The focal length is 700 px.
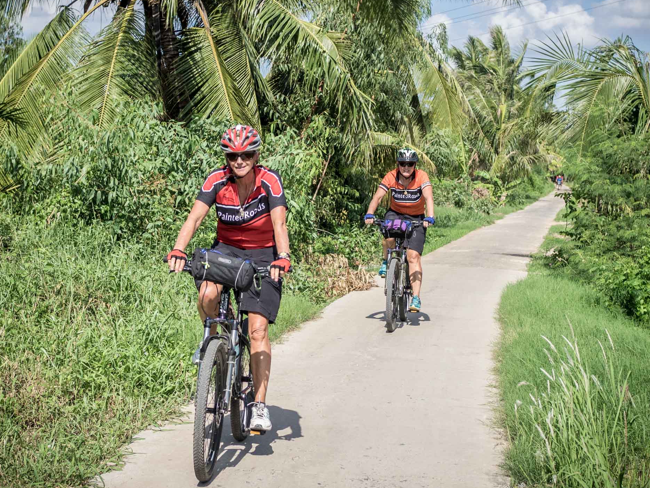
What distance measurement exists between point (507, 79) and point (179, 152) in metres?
34.9

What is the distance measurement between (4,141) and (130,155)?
78.1 inches

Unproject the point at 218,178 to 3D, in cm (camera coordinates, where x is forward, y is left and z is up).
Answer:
(463, 71, 43)

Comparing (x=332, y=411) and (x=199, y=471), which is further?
(x=332, y=411)

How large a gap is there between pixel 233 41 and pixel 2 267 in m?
5.56

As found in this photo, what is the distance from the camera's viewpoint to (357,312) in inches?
367

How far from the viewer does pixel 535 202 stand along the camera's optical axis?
47.6m

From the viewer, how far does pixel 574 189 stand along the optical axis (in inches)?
500

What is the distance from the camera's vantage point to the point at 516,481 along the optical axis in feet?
13.7

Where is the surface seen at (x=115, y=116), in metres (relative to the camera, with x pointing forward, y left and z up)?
(9.64, 2.91, 1.78)

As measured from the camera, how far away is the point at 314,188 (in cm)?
1355

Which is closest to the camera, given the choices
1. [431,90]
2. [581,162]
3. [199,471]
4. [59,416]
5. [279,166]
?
[199,471]

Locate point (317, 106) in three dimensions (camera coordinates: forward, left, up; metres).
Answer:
(12.70, 0.14, 2.52)

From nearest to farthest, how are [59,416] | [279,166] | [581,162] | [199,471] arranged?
[199,471], [59,416], [279,166], [581,162]

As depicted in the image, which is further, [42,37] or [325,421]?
[42,37]

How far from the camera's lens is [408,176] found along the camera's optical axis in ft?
28.7

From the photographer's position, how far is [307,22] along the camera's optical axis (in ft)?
33.7

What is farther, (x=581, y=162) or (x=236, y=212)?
(x=581, y=162)

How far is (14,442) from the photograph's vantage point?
421 cm

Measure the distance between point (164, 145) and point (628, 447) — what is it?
22.4ft

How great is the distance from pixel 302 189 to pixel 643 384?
5.44 meters

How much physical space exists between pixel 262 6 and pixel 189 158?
288cm

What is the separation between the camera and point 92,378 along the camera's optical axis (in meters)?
5.25
